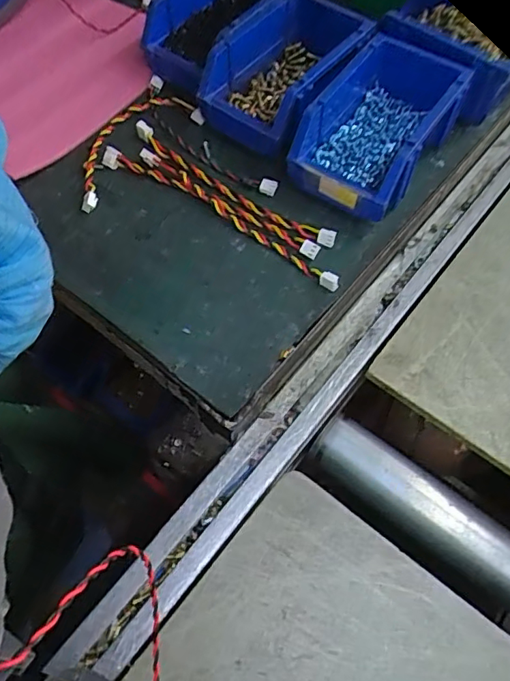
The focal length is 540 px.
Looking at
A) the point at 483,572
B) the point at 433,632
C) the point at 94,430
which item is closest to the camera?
the point at 433,632

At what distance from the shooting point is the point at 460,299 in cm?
48.8

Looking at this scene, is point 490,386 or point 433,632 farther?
point 490,386

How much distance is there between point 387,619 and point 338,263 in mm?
282

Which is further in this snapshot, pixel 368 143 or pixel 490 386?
pixel 368 143

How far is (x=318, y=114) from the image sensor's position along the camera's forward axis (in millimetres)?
522

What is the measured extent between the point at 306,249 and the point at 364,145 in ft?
0.482

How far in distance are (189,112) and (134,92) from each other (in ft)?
0.239

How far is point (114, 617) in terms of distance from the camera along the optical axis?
36.4cm

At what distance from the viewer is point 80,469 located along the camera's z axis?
81.6cm

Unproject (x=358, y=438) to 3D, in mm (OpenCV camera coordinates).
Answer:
(84, 80, 437)

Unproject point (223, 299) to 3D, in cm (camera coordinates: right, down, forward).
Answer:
(-2.7, -3.6, 46.6)

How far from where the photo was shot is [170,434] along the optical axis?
0.805 meters

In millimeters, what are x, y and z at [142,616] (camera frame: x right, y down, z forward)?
(-75, 185, 360)

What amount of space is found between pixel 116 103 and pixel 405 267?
0.367 metres

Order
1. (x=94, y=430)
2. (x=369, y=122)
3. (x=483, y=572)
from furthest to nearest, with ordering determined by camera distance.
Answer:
(x=94, y=430) > (x=369, y=122) > (x=483, y=572)

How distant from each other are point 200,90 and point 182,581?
448mm

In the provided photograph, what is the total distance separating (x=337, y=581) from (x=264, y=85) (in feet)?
1.619

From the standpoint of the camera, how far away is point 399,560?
38.1cm

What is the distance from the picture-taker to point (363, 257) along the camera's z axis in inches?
19.06

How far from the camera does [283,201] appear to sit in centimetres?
51.5

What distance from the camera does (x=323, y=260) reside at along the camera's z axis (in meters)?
0.480
